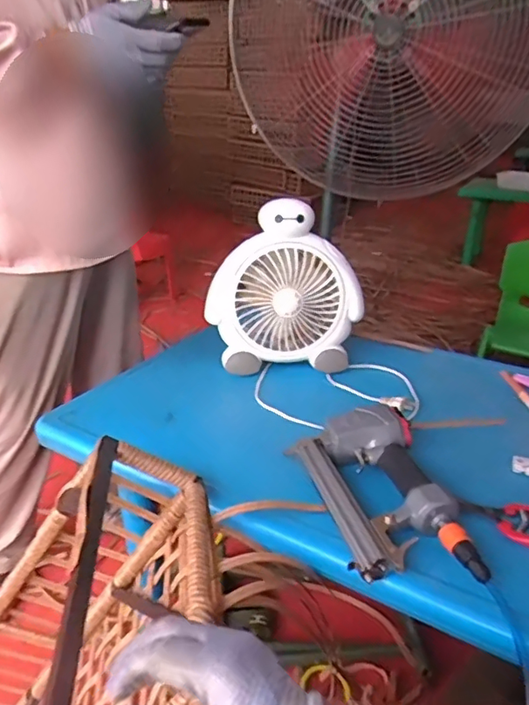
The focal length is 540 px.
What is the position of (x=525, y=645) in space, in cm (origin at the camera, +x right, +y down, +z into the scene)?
(23.6, 26.5, 48.8)

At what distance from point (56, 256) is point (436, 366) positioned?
64.8 centimetres

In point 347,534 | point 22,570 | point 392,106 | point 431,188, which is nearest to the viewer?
point 347,534

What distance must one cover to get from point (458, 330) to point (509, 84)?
1069 mm

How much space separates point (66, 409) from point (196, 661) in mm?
571

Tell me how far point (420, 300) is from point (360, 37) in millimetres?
1494

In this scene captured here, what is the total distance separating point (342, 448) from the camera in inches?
27.58

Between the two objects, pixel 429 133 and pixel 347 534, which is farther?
pixel 429 133

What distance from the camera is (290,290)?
0.883m

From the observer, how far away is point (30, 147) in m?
0.742

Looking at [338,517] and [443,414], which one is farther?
[443,414]

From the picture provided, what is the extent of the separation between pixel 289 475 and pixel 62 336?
1.449ft

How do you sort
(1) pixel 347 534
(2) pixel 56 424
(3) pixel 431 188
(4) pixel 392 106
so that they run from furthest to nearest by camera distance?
(3) pixel 431 188 → (4) pixel 392 106 → (2) pixel 56 424 → (1) pixel 347 534

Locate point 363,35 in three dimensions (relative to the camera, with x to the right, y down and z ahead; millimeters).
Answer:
(224, -716, 1219)

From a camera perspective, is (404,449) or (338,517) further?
(404,449)

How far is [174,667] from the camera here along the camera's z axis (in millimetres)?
316

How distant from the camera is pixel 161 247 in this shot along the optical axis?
238.1 cm

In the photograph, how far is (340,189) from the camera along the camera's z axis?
1.477 m

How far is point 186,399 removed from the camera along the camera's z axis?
2.752 feet

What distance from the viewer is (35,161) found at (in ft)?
2.476

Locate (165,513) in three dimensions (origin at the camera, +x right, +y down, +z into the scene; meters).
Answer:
(-0.121, 0.196, 0.657)

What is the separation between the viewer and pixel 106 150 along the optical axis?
0.799 meters

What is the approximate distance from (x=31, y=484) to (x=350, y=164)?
1.083 m
